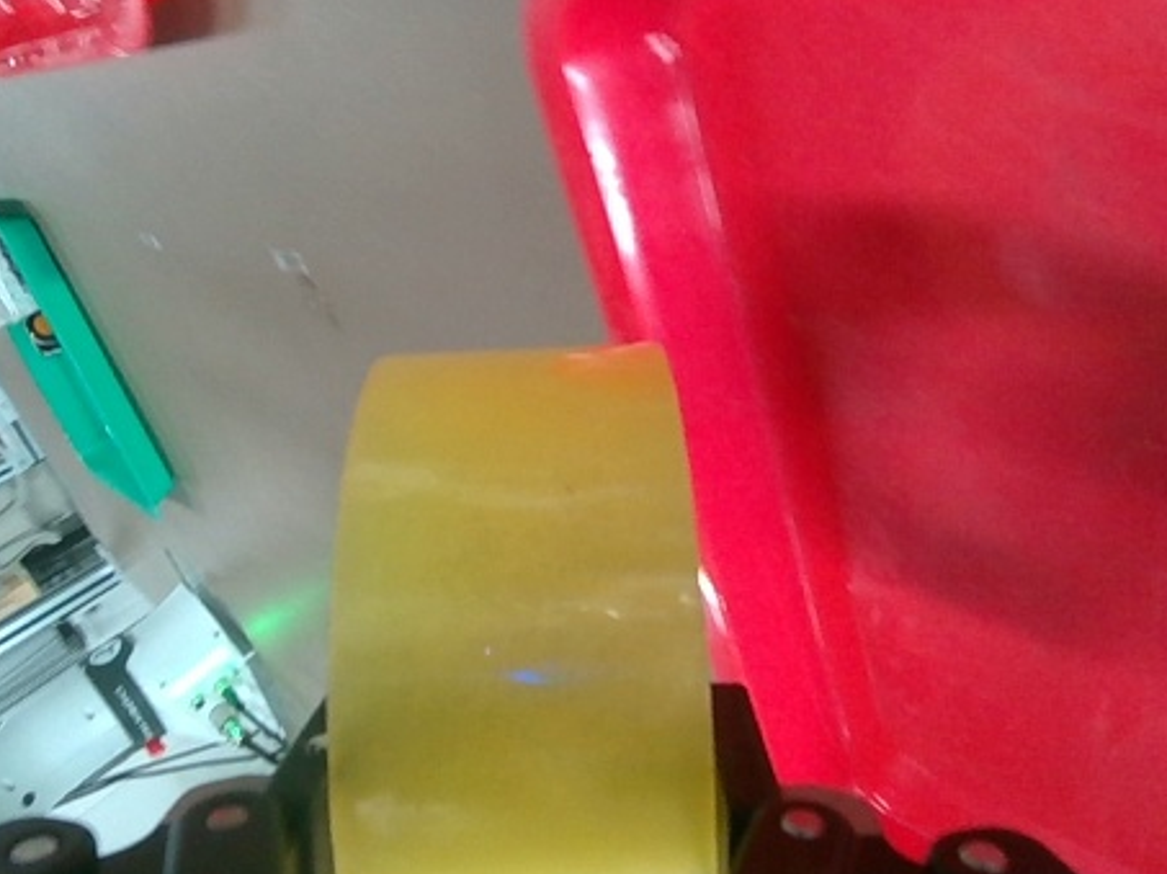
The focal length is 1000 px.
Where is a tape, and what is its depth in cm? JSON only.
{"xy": [519, 627], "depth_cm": 13.1}
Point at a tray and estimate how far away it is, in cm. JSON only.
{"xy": [1070, 264], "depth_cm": 20.6}
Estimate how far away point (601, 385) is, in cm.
15.5
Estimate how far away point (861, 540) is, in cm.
29.8
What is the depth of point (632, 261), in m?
0.266
